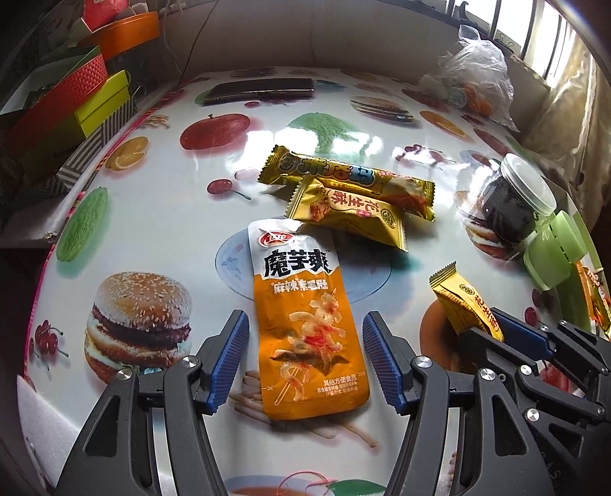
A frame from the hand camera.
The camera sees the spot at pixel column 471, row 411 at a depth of 2.1 inches.
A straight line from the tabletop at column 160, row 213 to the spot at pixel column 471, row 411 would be 8.7 inches long.
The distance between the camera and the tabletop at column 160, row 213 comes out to 6.3 inches.
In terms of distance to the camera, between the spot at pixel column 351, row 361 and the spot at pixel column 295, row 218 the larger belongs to the spot at pixel column 295, row 218.
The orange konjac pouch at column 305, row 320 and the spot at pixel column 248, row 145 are 6.9 inches apart.
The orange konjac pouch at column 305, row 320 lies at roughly 4.6 inches from the camera.
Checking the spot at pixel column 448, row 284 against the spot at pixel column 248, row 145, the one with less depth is the spot at pixel column 448, row 284.
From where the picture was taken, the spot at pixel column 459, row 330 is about 4.4 inches away.
